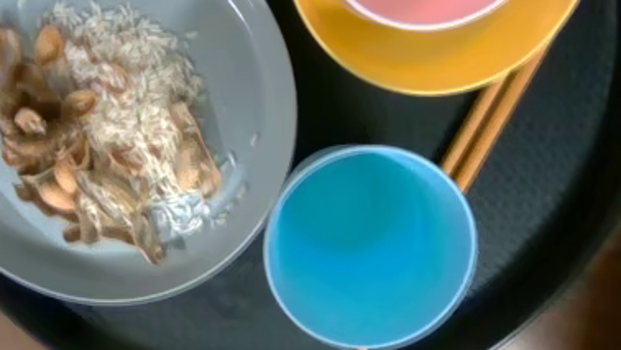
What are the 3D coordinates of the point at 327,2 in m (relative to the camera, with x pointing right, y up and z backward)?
(0.006, 0.068, -0.217)

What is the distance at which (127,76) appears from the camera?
0.246m

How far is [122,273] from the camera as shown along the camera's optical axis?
0.264 metres

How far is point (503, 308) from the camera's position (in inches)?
11.45

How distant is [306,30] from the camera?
26.3 cm

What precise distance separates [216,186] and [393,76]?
0.333ft

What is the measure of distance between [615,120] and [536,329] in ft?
0.386

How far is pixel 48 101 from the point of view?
238 mm

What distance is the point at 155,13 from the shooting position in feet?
0.823

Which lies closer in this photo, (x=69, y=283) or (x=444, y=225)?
(x=444, y=225)

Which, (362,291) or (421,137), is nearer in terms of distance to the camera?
(362,291)

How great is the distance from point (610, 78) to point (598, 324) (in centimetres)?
13.4

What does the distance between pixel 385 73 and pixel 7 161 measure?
0.604ft

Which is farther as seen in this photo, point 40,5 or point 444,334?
point 444,334

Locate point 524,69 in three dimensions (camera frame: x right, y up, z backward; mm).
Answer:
(101, 50, -270)

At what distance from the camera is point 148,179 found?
0.258 m

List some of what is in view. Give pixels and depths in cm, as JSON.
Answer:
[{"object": "beige-brown food scraps", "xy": [82, 130], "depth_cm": 24.4}, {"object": "light blue cup", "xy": [367, 244], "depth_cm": 27.8}, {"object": "yellow bowl", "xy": [449, 59], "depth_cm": 23.2}, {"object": "pale grey-green round plate", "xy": [262, 89], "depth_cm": 25.9}, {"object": "wooden chopsticks", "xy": [500, 115], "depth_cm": 27.2}]

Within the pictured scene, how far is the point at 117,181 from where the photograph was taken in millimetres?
249
